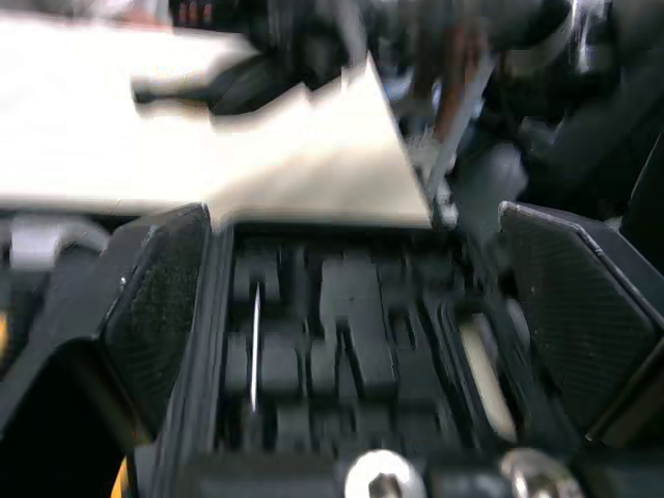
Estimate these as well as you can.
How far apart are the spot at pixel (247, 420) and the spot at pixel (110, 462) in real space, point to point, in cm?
15.7
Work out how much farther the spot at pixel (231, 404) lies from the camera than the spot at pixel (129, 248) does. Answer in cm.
14.7
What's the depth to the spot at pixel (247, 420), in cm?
20.9
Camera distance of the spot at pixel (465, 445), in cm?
22.0
